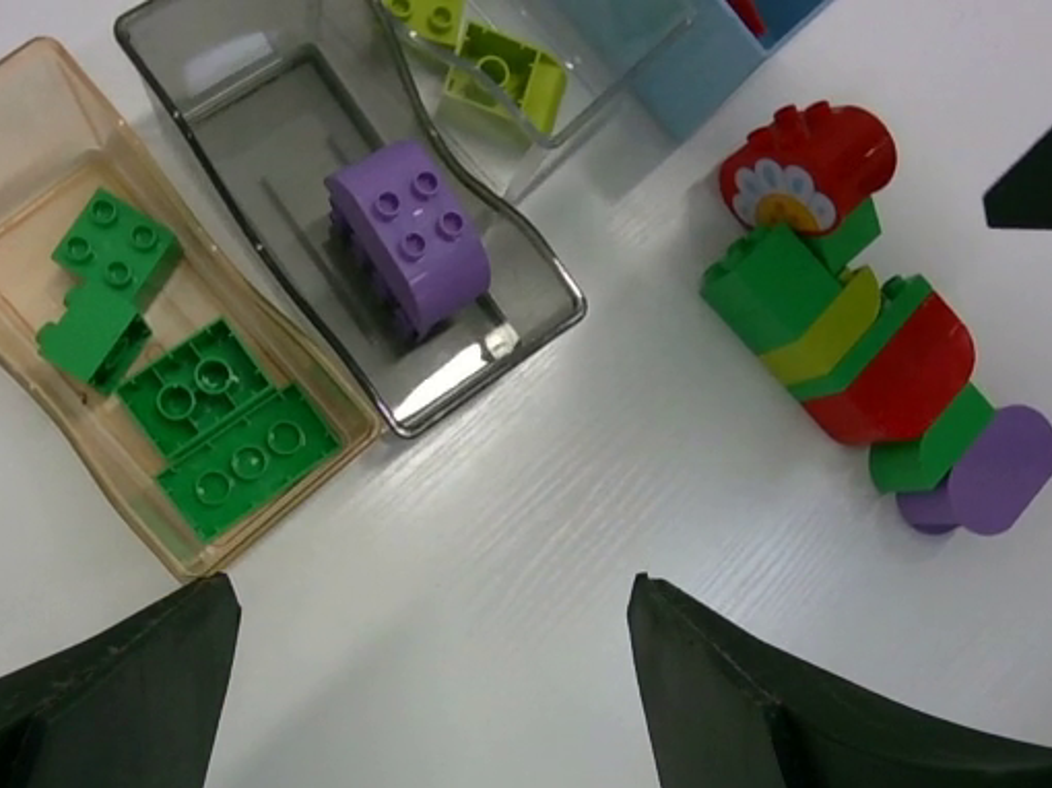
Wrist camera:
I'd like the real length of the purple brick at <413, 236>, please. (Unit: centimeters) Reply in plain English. 6.0 cm, roughly.
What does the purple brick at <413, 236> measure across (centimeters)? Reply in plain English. It measures about 3.9 cm.
